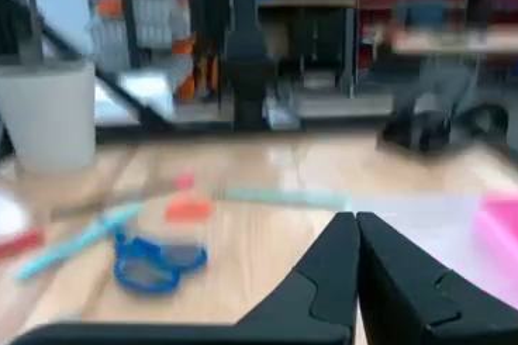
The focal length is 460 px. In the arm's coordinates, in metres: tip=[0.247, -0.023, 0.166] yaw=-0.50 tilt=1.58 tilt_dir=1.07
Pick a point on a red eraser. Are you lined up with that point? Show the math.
Red eraser: pixel (2, 248)
Where the gripper would land if lowered straight down: below the picture
Error right in the picture ≈ -0.306 m
Error up in the picture ≈ 0.275 m
Picture right, in the arm's axes = (cos(yaw), sin(yaw)) = (cos(-0.50), sin(-0.50)) = (0.878, -0.479)
Picture up, in the arm's axes = (-sin(yaw), cos(yaw)) = (0.479, 0.878)
Move = error right · picture right + error up · picture up = -0.306 · (0.878, -0.479) + 0.275 · (0.479, 0.878) = (-0.137, 0.388) m
Target = tip + move = (0.247, -0.023) + (-0.137, 0.388) = (0.110, 0.365) m
Length of the move = √((-0.137)² + 0.388²) = 0.411 m
Lined up (within 0.02 m)? 0.411 ≥ 0.02, so no
